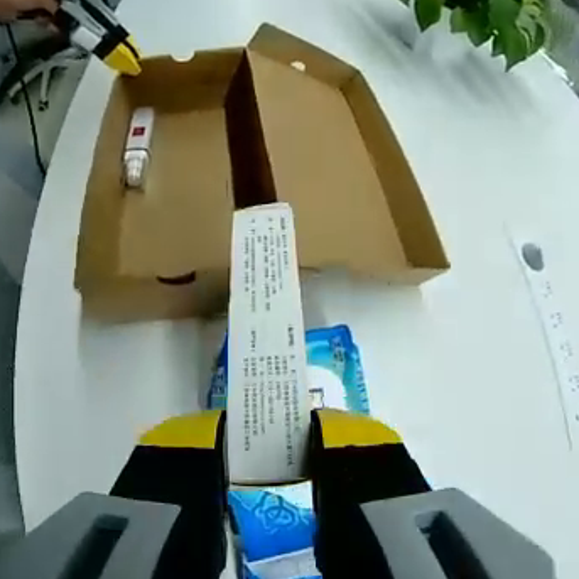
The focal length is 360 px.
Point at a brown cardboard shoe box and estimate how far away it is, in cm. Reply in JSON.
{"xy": [270, 119], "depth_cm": 31.5}
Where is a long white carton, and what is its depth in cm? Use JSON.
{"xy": [265, 333], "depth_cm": 12.2}
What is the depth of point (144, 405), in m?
0.268
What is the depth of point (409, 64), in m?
0.546
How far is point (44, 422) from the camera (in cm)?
24.9
